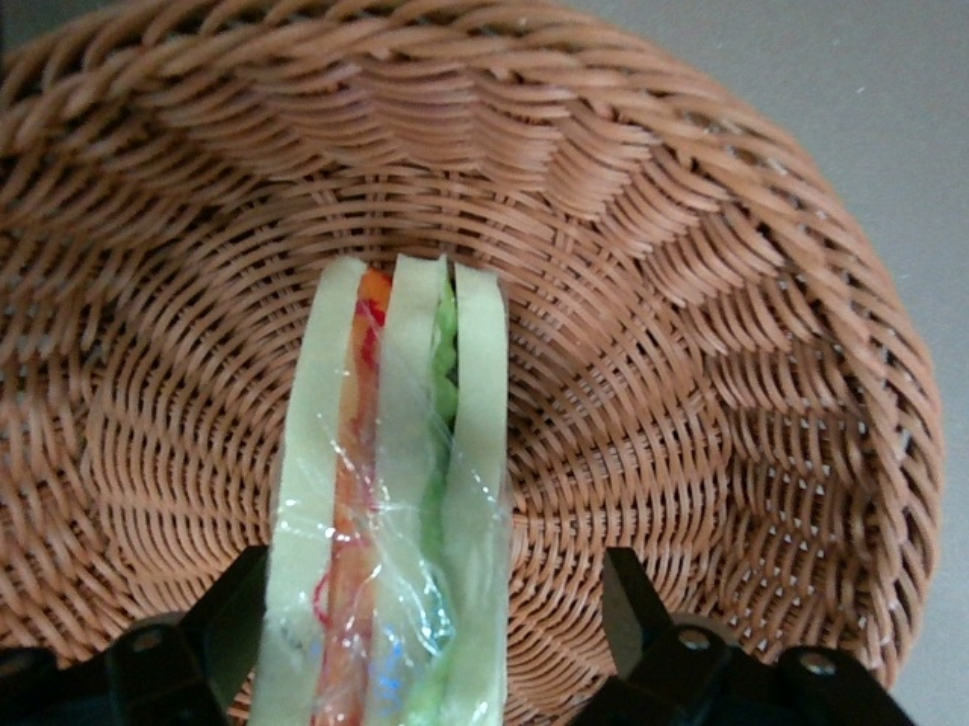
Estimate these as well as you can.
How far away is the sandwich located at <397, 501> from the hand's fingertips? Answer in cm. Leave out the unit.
4.5
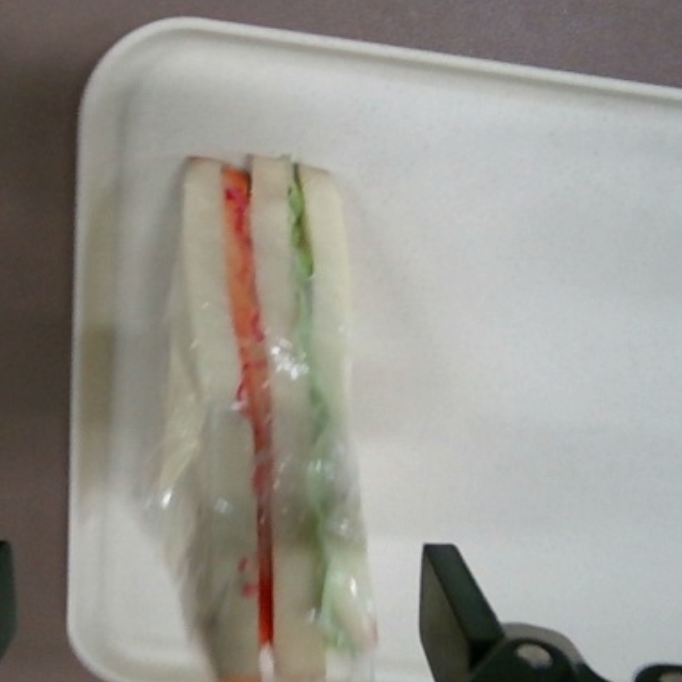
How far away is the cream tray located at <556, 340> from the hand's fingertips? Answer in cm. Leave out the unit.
15.0
